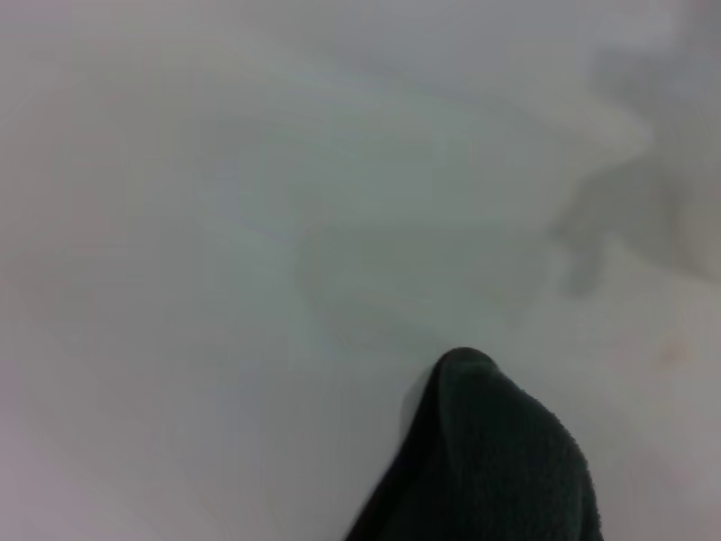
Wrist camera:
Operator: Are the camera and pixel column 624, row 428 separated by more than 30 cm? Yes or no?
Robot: No
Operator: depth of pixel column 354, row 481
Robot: About 21.4 cm
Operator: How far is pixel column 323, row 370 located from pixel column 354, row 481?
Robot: About 4.0 cm
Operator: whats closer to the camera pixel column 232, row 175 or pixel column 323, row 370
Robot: Pixel column 323, row 370
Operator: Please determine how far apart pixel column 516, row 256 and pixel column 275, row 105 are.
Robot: About 13.1 cm
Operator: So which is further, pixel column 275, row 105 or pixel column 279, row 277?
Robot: Pixel column 275, row 105
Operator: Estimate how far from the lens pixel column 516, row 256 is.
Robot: About 27.9 cm
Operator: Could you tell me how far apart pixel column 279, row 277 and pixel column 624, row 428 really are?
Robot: About 13.3 cm
